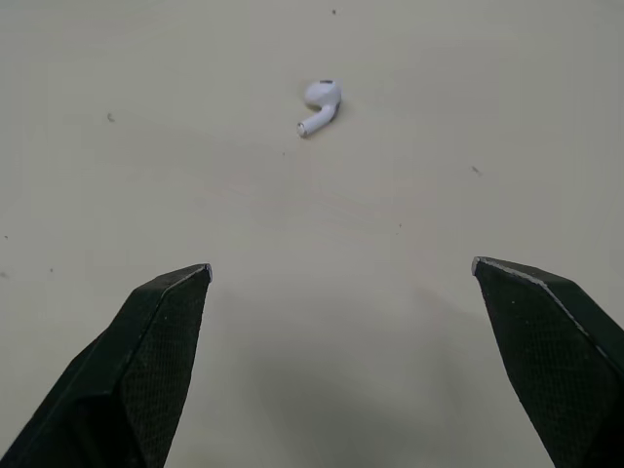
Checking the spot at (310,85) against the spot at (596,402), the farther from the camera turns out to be the spot at (310,85).
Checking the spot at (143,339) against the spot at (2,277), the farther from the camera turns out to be the spot at (2,277).
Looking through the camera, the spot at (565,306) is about 6.8 cm away.
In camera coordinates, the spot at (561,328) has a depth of 6.7 cm.
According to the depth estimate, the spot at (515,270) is 8.5 cm from the camera.
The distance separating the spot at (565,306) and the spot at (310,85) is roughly 15.9 cm.
